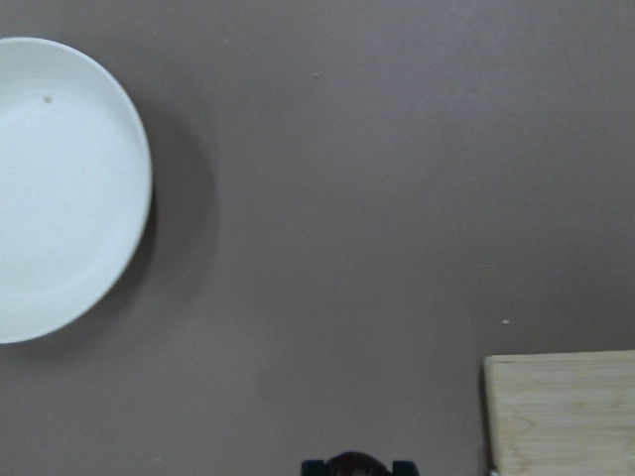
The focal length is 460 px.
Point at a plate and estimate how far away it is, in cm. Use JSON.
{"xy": [75, 169], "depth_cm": 32.0}
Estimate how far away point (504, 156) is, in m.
0.284
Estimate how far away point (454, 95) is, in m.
0.292
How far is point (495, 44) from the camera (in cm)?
29.2
